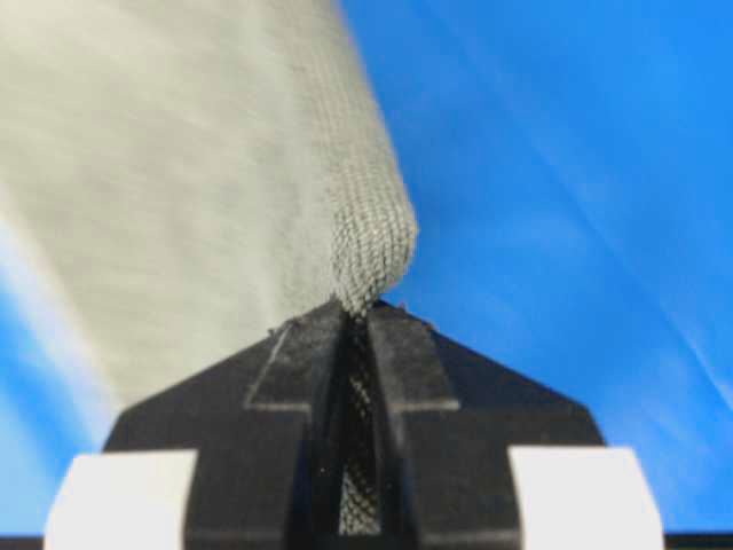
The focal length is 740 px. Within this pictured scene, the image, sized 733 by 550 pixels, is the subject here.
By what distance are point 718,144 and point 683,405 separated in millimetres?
121

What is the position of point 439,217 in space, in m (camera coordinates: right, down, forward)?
(0.036, -0.032, 0.351)

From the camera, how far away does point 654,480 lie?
317 millimetres

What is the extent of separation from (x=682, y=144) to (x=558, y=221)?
67mm

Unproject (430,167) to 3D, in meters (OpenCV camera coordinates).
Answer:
(0.033, -0.056, 0.356)

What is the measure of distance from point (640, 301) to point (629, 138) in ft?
0.254

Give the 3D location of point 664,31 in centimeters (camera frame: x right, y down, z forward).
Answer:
(14.5, -12.1, 35.5)

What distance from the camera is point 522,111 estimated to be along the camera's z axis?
0.357 meters

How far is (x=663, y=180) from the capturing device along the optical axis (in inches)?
13.44

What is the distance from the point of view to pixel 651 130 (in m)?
0.347

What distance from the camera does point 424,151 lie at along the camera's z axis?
0.358 meters

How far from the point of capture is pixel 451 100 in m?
0.361

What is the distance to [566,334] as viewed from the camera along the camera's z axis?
1.089 ft

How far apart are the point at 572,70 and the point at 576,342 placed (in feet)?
0.428

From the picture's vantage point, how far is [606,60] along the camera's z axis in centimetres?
35.5

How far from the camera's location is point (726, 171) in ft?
1.115

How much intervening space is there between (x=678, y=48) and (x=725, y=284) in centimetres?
11.5

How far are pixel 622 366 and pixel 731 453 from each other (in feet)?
0.188
